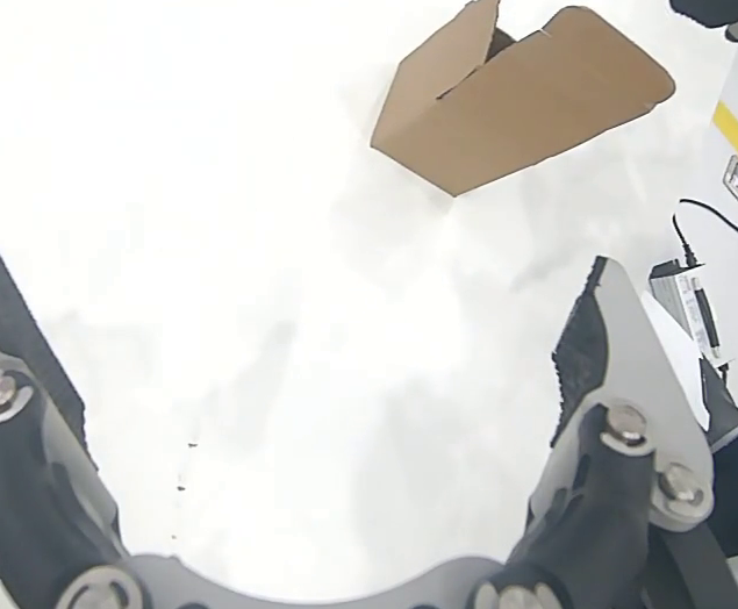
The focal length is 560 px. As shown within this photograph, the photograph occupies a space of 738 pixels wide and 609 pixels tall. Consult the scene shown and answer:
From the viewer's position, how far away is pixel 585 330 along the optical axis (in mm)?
112

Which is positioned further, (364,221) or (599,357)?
(364,221)

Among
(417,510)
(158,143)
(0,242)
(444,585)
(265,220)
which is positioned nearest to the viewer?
(444,585)

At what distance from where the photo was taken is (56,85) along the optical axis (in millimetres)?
284

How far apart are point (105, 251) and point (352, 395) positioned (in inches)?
6.87

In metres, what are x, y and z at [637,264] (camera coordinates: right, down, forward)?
(0.244, -0.037, 0.525)

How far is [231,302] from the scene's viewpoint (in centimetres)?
32.7

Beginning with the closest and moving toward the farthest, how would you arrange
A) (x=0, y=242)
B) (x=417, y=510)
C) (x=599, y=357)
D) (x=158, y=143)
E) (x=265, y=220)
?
(x=599, y=357) < (x=0, y=242) < (x=158, y=143) < (x=265, y=220) < (x=417, y=510)

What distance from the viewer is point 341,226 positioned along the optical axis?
37.1 cm

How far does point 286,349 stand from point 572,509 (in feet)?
0.90

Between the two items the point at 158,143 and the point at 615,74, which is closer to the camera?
the point at 615,74

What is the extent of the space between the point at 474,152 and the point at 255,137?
14.5cm

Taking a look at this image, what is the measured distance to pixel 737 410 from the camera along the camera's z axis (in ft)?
3.21

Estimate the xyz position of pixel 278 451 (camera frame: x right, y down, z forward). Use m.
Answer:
(-0.054, 0.086, 0.335)

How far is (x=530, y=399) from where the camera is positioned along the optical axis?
17.36 inches

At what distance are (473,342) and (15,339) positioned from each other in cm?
36.0

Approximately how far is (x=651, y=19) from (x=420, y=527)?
56.0cm

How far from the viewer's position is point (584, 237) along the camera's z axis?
1.618 feet

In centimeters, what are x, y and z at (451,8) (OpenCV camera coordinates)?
(7.0, -24.5, 44.3)

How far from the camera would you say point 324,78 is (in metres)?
0.38

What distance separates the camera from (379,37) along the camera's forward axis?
40.4 cm

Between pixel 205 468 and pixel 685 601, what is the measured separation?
271mm
